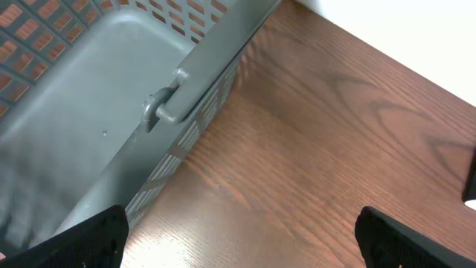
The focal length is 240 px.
lateral correction for the grey basket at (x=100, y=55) ... left
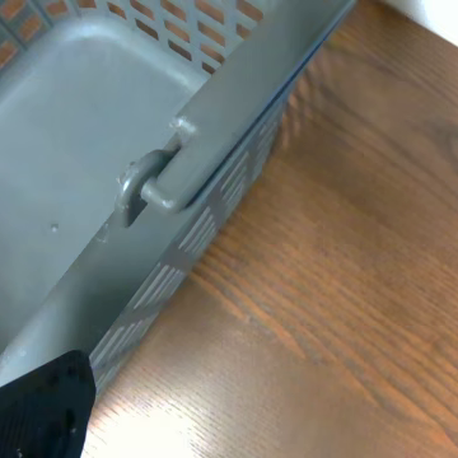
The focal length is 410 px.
lateral correction for the grey basket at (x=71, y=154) ... left
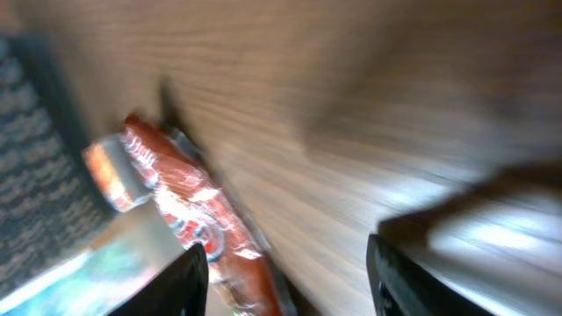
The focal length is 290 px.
lateral correction for the red snack packet at (x=237, y=250) ... left
